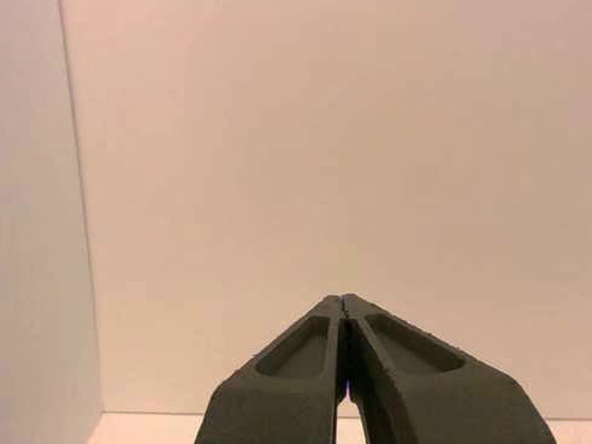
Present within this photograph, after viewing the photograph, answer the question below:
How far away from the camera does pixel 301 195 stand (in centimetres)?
61.2

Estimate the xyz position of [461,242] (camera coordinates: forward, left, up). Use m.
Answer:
(0.617, -0.198, -0.025)

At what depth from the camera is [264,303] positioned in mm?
654

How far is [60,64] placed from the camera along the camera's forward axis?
1.883ft

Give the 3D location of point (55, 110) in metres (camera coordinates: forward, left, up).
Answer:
(0.563, 0.257, 0.120)

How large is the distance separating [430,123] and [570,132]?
0.158 m

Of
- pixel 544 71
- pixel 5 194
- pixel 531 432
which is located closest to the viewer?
pixel 531 432

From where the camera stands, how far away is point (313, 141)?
0.593 meters

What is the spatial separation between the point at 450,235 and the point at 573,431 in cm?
31.1

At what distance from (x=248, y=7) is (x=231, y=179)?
0.619 feet

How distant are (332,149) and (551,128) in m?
0.245

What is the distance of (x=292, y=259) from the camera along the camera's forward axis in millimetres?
635

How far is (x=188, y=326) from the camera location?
2.190 feet

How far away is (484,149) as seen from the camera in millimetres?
586

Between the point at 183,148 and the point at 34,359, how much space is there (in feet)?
0.888

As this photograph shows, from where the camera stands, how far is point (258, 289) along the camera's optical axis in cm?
64.9

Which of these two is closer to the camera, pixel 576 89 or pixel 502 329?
pixel 576 89

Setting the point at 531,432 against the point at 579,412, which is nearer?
the point at 531,432

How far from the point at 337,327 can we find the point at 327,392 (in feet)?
0.099

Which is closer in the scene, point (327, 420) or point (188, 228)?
point (327, 420)

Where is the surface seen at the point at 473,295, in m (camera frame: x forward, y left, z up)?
(0.635, -0.219, -0.091)

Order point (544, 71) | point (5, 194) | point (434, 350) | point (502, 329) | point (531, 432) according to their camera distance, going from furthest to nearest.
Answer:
point (502, 329), point (544, 71), point (5, 194), point (434, 350), point (531, 432)

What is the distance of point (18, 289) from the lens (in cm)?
49.8
